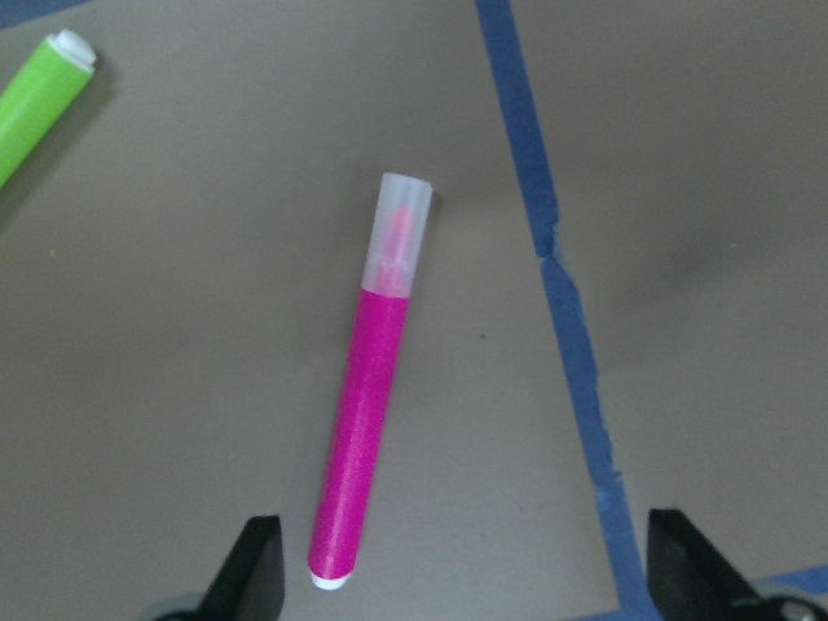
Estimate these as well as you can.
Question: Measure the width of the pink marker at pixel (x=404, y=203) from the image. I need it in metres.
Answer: 0.014

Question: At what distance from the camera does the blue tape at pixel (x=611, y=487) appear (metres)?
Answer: 0.191

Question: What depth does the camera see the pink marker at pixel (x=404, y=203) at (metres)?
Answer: 0.175

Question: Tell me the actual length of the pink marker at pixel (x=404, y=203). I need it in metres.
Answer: 0.133

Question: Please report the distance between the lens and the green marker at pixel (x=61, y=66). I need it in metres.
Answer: 0.175

